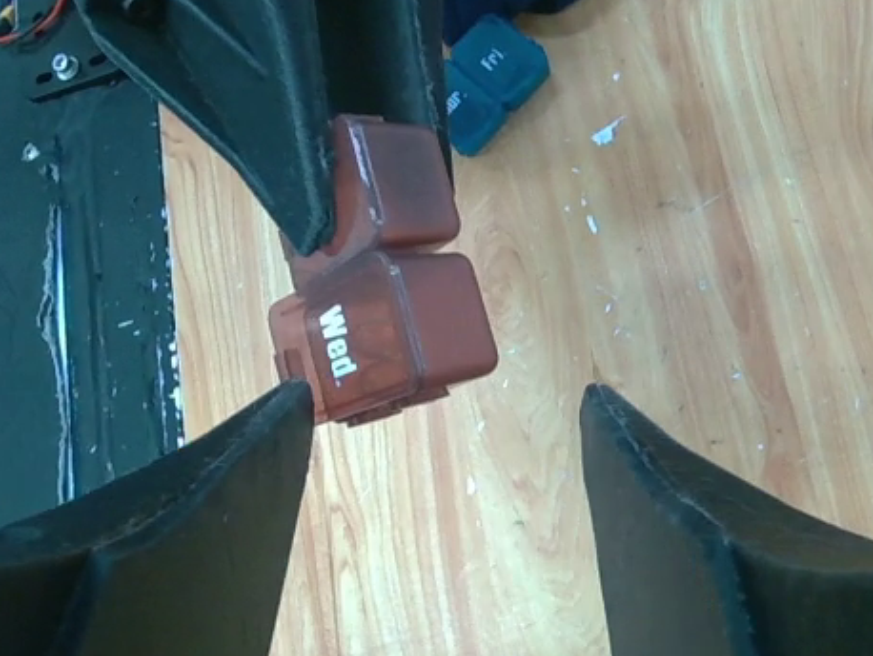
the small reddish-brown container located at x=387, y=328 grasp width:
3.0 cm
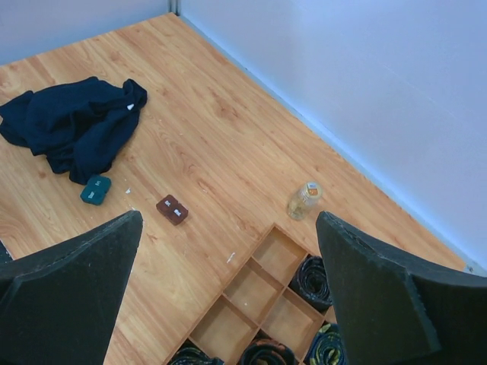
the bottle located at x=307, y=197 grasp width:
4.7 cm
